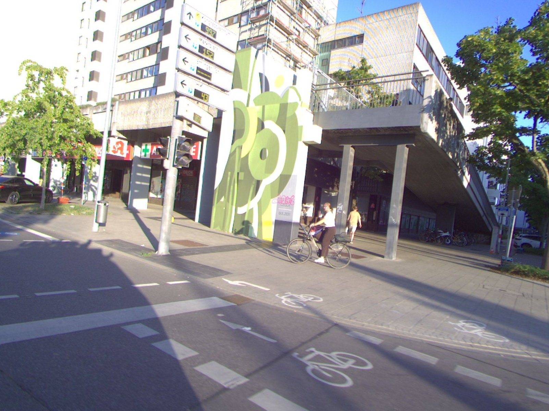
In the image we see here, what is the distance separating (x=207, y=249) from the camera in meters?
11.0

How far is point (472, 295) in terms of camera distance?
801cm

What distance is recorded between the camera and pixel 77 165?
18.5 m

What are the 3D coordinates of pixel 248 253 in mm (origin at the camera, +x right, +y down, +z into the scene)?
(-839, 1511, 10904)

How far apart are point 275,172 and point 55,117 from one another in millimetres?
10609

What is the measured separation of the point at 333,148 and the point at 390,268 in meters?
9.61

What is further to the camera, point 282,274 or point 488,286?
point 488,286

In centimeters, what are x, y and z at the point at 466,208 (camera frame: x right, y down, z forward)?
(1465, 22, 2525)

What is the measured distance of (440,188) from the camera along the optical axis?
21.1 m

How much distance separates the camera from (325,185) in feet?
92.9

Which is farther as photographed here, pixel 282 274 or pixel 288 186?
pixel 288 186

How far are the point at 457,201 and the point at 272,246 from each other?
55.1 ft

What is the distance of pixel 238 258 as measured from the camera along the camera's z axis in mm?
9993

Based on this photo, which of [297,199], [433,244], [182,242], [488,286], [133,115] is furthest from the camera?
[433,244]

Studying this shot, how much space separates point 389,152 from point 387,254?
5381 mm

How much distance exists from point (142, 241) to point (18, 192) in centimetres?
1177

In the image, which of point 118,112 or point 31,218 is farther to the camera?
point 118,112

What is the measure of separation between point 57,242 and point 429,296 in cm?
997

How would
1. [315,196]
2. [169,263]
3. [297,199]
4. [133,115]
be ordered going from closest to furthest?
[169,263] < [297,199] < [133,115] < [315,196]

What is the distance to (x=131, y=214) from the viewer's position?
2013 cm

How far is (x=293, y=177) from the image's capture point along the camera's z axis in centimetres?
1361

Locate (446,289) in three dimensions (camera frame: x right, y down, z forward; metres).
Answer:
(4.31, 2.04, 8.28)

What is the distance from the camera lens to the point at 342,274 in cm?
901
